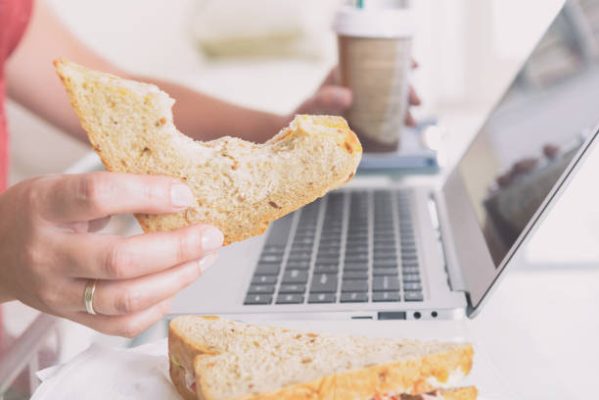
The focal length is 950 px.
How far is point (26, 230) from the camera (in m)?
0.618
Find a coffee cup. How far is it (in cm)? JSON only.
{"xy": [376, 72], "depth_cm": 90.8}
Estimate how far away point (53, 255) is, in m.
0.618
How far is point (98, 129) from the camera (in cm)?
61.5
